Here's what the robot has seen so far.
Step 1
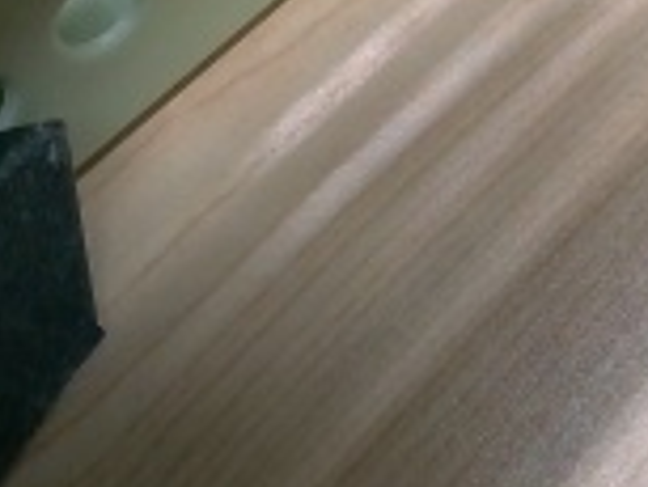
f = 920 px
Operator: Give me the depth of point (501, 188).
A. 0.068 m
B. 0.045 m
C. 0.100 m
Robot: C
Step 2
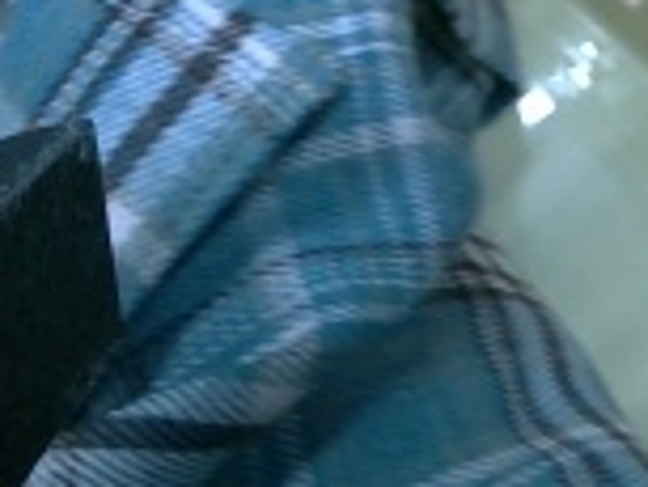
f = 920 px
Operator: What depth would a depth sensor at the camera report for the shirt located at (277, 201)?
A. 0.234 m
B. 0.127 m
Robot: B
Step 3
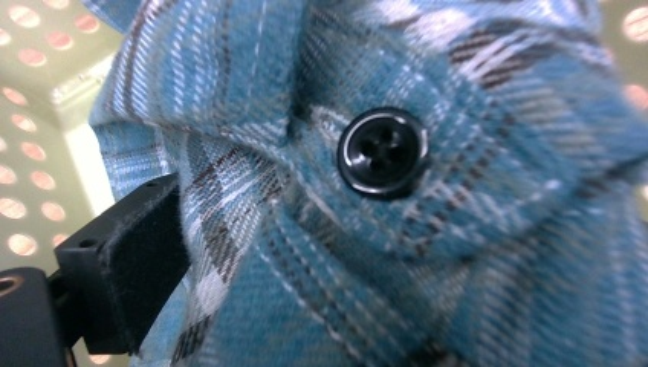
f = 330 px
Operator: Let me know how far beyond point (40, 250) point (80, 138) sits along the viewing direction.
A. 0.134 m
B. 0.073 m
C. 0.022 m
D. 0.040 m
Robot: D
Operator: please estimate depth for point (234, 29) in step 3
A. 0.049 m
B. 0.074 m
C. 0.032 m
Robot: A
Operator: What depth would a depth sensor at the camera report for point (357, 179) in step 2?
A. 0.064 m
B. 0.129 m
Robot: B
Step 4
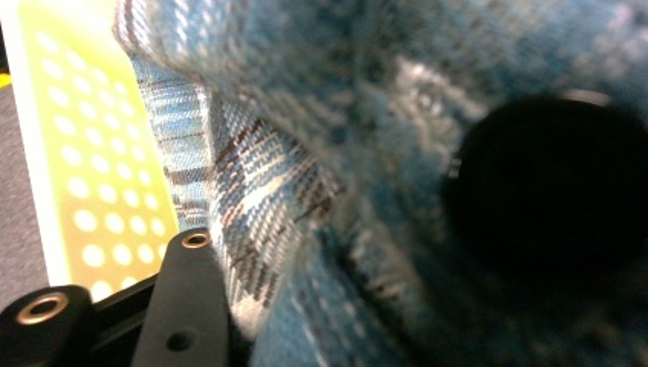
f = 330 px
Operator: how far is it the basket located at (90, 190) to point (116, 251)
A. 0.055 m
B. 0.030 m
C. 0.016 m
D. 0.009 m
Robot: B
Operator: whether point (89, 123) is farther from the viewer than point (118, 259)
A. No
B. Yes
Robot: B
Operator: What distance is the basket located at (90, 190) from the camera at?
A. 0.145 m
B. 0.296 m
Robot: A
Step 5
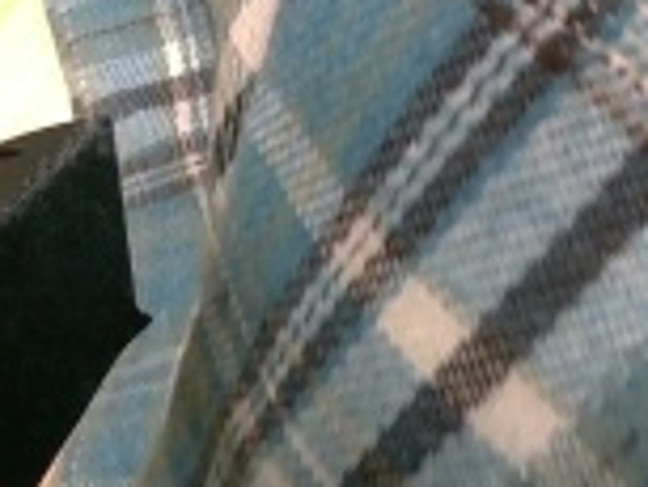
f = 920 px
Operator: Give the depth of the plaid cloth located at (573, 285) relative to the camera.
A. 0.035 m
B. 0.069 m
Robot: B
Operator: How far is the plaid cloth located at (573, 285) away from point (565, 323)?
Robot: 0.003 m.
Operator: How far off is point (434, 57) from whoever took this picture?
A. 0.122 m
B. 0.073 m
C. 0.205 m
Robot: B
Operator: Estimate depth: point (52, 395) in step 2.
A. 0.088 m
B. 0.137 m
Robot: A
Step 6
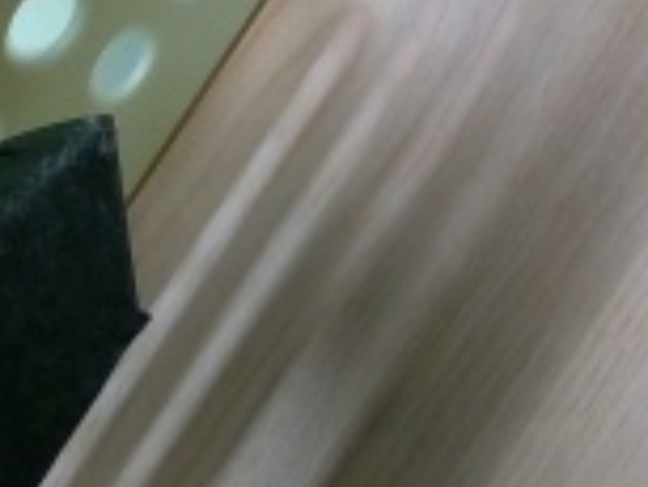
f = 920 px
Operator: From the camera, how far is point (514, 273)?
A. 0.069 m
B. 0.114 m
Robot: B
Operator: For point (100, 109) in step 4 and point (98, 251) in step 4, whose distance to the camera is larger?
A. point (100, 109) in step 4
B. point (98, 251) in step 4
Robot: A
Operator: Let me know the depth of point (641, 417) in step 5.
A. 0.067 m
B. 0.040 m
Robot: A
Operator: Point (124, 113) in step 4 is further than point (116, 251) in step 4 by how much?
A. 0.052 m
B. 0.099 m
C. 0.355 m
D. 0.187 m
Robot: A
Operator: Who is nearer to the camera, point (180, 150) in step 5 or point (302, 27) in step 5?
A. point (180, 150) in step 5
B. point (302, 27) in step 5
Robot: B
